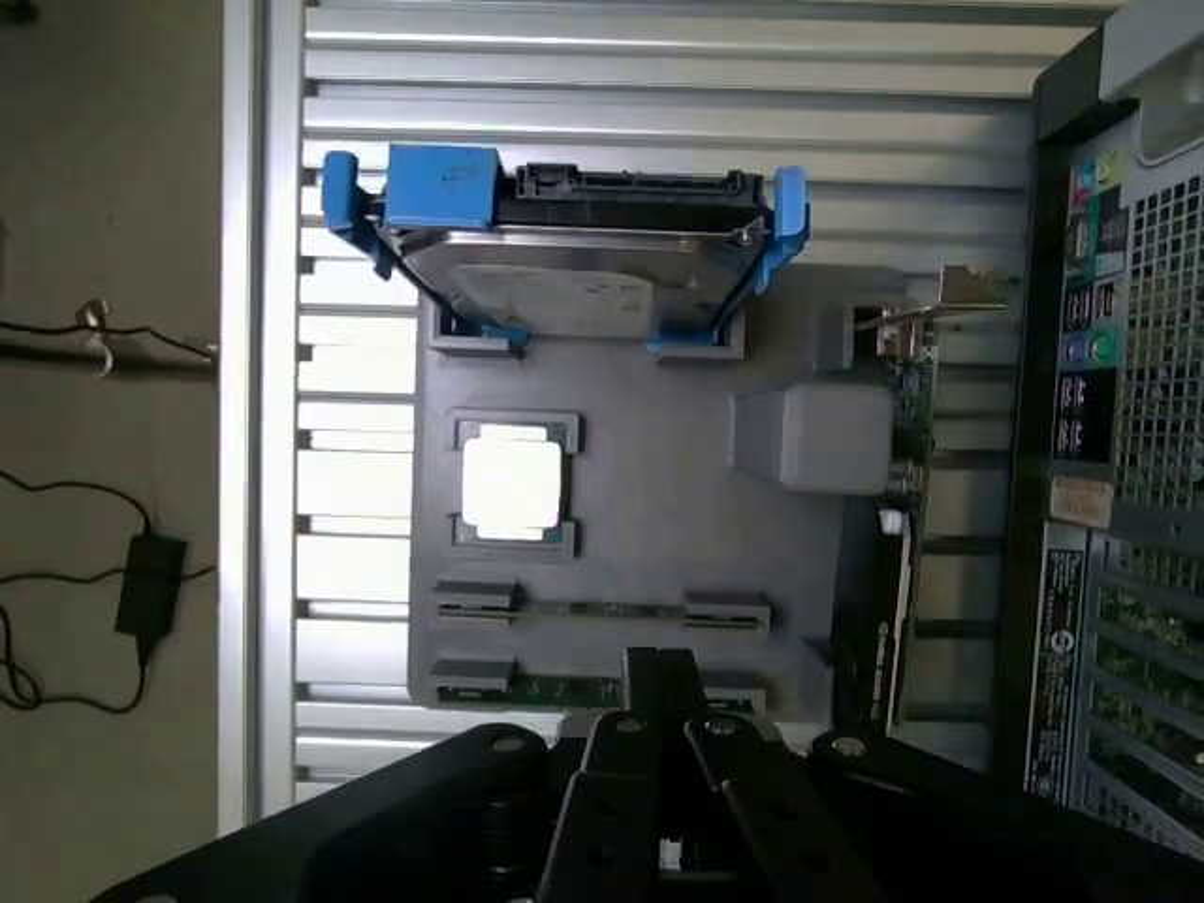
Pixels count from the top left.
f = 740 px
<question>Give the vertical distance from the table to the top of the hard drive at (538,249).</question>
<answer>16.8 cm.</answer>
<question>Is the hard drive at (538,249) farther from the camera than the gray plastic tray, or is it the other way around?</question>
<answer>The gray plastic tray.</answer>
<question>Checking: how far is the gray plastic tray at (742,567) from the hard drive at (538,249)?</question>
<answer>19.2 cm.</answer>
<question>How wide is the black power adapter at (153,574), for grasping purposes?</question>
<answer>9.2 cm.</answer>
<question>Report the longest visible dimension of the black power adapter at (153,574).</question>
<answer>22.2 cm.</answer>
